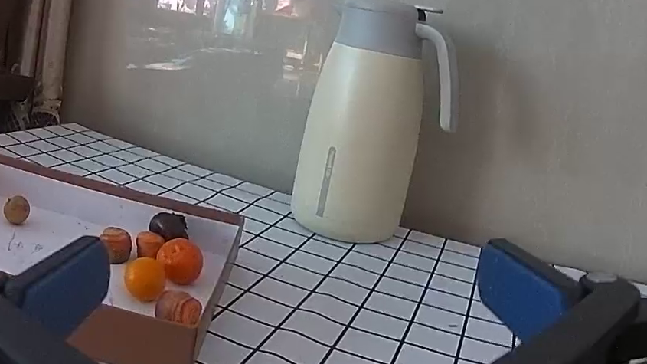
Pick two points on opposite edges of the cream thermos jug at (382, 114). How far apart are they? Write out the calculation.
Actual size ≈ 27.2 cm
Edges: (351, 242), (410, 5)
Size in pixels = √((410 - 351)² + (242 - 5)²) = 244 px
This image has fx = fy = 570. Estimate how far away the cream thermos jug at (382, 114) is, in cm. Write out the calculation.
Distance = focal length · actual size / size in pixels = 570 · 27.2 / 244 = 63.5 cm
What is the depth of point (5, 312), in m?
0.07
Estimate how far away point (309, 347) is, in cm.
41.0
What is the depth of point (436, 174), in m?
0.74
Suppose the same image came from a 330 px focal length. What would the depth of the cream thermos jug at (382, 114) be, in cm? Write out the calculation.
Distance = focal length · actual size / size in pixels = 330 · 27.2 / 244 = 36.8 cm
